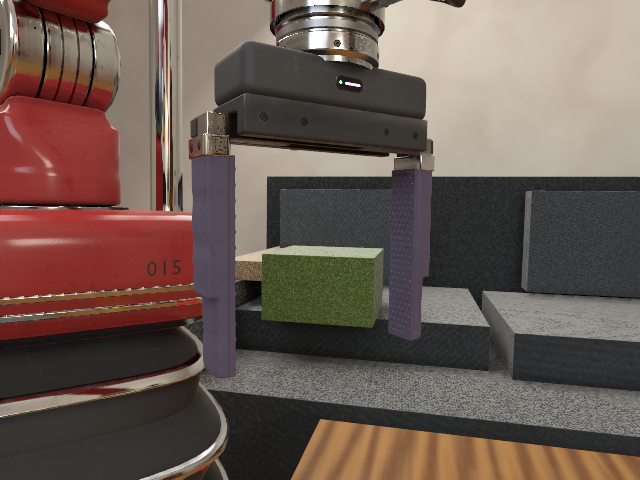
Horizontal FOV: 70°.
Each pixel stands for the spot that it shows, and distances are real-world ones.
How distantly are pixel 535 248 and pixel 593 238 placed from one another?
0.634ft

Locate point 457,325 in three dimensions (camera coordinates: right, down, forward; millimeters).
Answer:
(367, 228, 1215)

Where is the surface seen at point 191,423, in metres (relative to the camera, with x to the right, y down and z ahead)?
(-0.138, 0.197, 0.489)

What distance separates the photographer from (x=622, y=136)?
2.03 metres

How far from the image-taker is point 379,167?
7.449 feet

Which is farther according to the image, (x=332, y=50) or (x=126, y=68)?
(x=126, y=68)

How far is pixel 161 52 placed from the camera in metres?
0.68

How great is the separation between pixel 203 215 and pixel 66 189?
0.36 metres

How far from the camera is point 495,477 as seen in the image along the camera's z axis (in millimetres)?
673

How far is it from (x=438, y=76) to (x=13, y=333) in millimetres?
2133

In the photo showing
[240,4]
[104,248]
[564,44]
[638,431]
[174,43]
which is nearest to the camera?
[104,248]

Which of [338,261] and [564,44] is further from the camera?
[564,44]

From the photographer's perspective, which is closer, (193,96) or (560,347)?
(560,347)

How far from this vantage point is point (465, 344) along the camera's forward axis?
3.981 feet

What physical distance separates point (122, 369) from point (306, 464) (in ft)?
1.18

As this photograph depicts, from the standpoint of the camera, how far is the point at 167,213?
1.738 feet

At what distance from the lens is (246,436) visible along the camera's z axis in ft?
3.42

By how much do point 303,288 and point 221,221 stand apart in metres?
0.97

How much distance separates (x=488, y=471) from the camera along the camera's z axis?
688 millimetres

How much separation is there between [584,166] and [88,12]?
2131mm

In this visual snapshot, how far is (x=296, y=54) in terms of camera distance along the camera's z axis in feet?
0.79

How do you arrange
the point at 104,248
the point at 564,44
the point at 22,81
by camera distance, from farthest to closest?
the point at 564,44, the point at 22,81, the point at 104,248

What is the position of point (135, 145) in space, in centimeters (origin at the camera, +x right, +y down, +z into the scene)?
(-103.8, -53.2, 255.8)
